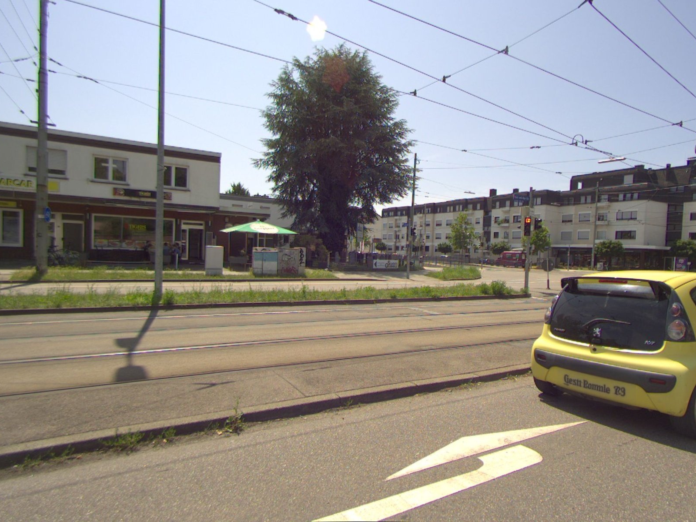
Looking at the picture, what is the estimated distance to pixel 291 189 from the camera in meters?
37.0

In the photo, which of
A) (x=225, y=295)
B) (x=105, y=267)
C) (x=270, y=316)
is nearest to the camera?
(x=270, y=316)

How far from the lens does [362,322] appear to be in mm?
8837

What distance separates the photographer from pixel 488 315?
10.3 meters

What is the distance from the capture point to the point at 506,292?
619 inches

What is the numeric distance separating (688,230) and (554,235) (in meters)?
18.4

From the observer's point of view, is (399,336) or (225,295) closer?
(399,336)

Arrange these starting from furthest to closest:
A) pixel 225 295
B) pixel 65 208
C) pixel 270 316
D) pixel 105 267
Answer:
1. pixel 65 208
2. pixel 105 267
3. pixel 225 295
4. pixel 270 316

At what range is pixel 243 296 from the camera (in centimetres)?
1094

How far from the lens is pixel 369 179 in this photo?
120ft

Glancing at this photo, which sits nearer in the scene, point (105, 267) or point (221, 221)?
point (105, 267)

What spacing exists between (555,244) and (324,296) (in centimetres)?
6907

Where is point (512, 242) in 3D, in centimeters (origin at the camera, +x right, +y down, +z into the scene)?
(2951, -316, 7591)

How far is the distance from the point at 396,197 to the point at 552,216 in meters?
42.8

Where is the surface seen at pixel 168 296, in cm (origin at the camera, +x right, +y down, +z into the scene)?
(-416, 78, 1007)

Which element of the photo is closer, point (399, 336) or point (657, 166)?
point (399, 336)

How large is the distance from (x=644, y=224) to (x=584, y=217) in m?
8.56

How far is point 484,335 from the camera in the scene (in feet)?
25.9

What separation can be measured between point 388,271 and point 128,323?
21.8 meters

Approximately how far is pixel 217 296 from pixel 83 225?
1961cm

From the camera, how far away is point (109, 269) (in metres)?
19.6

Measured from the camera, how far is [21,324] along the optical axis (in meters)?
7.55

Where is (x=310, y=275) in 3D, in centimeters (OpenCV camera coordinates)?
(-200, 75, 2307)
